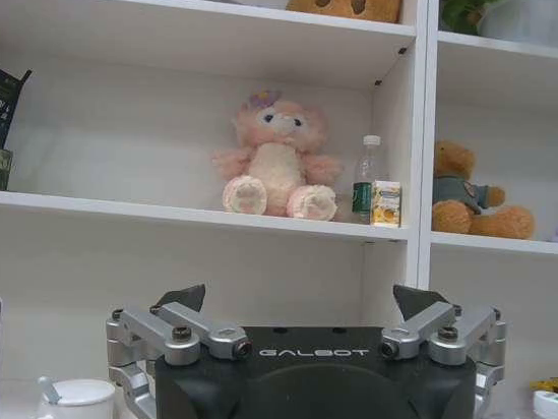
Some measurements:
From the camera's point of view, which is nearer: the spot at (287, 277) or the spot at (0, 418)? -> Should be the spot at (0, 418).
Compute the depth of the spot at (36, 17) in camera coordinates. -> The depth is 27.7 in.
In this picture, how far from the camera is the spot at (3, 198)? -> The spot at (3, 198) sits about 23.1 in away.
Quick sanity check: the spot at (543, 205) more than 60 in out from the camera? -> No
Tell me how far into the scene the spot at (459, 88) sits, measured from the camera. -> Roughly 33.0 in from the viewpoint.
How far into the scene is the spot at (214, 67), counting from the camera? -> 33.0 in.
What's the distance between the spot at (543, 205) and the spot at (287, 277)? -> 24.4 in
